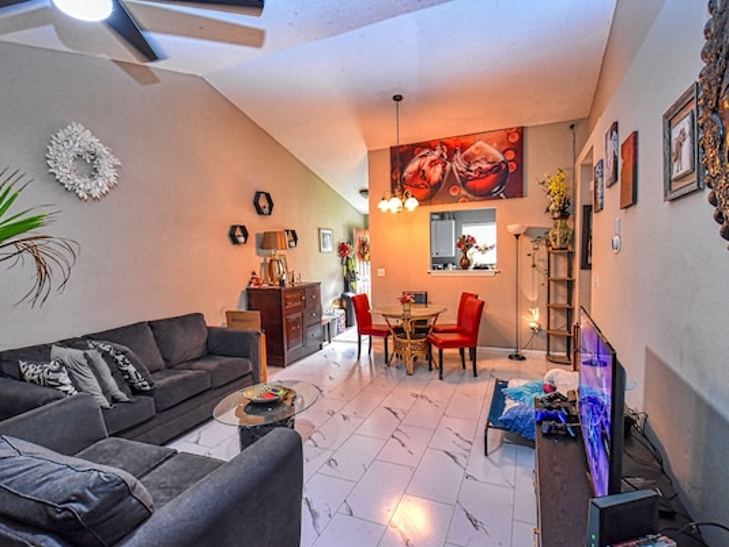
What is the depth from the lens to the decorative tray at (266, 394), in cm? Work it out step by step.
Opposite edges: (243, 394), (289, 392)
Actual size across the view ≈ 30.7 cm
Size in pixels = √((289 - 243)² + (394 - 392)²) = 46 px
Focal length ≈ 390 px
Depth = focal length × actual size / size in pixels = 390 × 30.7 / 46 = 260.3 cm
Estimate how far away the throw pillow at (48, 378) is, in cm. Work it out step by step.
Opposite edges: (19, 370), (78, 390)
Actual size across the view ≈ 39.6 cm
Size in pixels = √((78 - 19)² + (390 - 370)²) = 62 px
Depth = focal length × actual size / size in pixels = 390 × 39.6 / 62 = 249.1 cm
